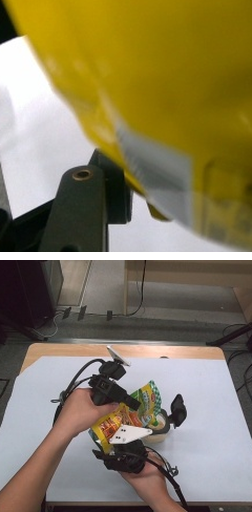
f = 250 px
Pixel x=30, y=151 or pixel x=23, y=91, farther from camera? Answer: pixel x=23, y=91
Guess how far pixel x=36, y=171 is from the lens. Give it in cm. Answer: 22.3
What's the camera's distance to pixel x=1, y=82 (cm)? Answer: 31.1
Of the two, pixel x=183, y=240 and pixel x=9, y=112, which is closest to the camera? Answer: pixel x=183, y=240
Judging from the image, how far is pixel x=23, y=91 from pixel x=183, y=240 (cm)? Answer: 22.9
